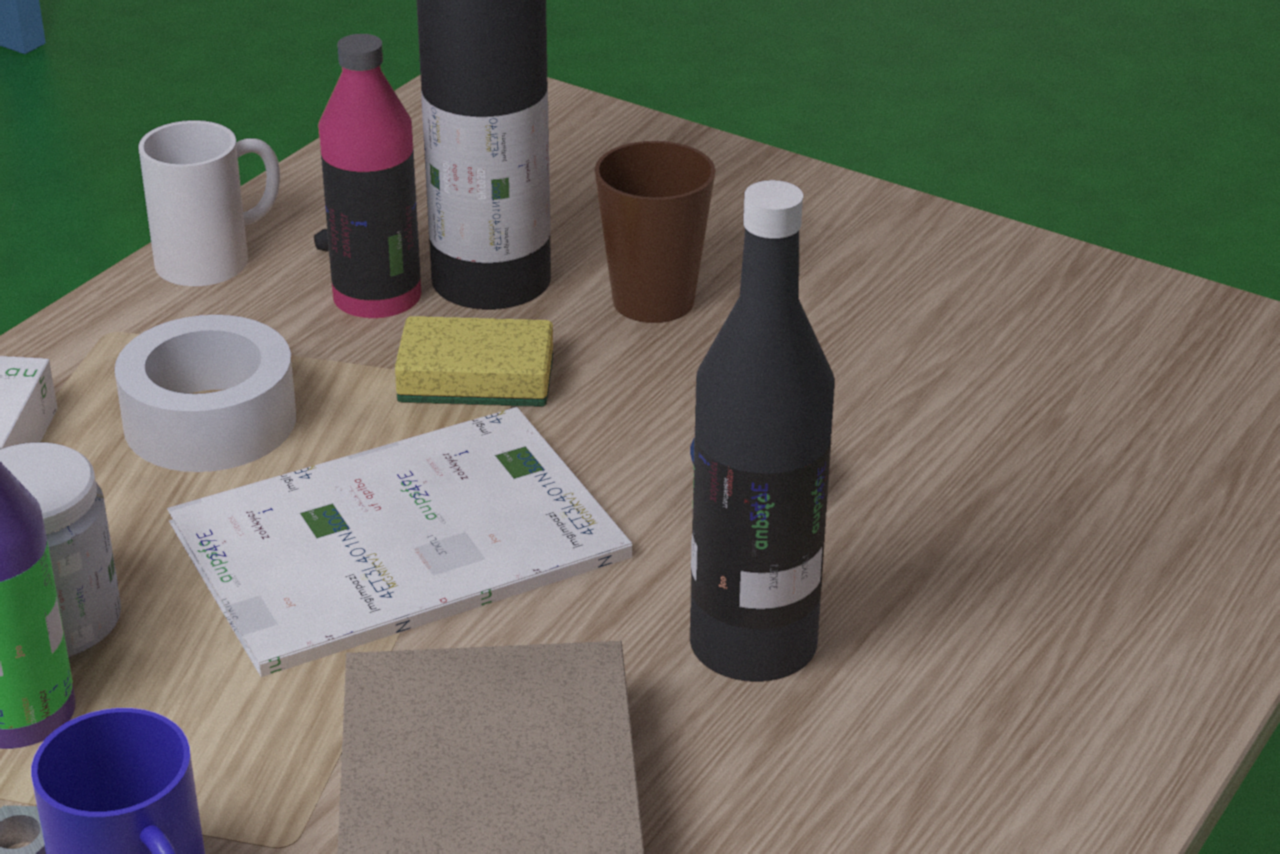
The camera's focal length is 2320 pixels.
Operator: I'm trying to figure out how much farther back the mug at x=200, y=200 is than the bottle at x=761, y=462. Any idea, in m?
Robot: Around 0.4 meters.
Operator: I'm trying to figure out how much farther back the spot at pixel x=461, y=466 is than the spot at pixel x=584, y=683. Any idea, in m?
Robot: Around 0.2 meters.
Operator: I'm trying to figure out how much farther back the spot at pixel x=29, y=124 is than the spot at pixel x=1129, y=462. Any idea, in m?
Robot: Around 1.7 meters.
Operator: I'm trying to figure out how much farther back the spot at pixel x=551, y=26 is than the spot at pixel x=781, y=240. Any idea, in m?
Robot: Around 2.2 meters.
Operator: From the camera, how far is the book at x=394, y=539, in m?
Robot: Around 1.4 meters.
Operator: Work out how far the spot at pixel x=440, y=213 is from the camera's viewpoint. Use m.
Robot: Around 1.6 meters.
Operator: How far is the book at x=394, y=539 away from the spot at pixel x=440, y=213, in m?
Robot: Around 0.3 meters.
